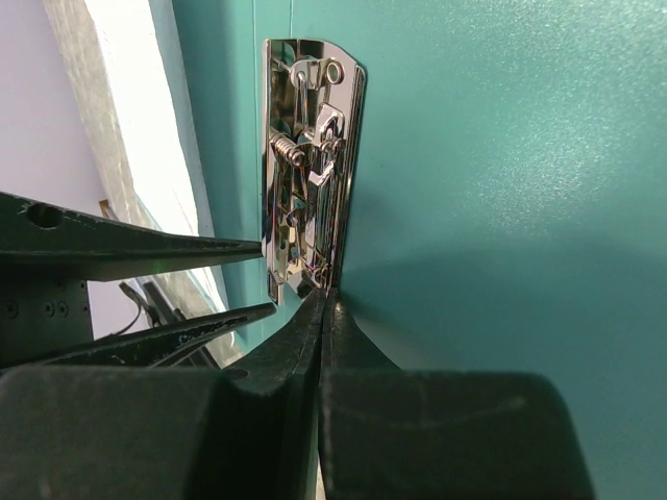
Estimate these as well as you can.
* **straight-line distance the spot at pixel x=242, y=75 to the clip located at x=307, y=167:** 54 millimetres
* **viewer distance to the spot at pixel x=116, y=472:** 29 millimetres
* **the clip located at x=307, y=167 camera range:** 124 millimetres
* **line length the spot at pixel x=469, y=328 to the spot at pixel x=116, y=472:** 88 millimetres
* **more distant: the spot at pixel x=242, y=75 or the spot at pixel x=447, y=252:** the spot at pixel x=242, y=75
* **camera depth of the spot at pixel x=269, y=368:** 78 millimetres
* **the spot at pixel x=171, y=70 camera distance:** 183 millimetres
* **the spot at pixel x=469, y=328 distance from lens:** 103 millimetres
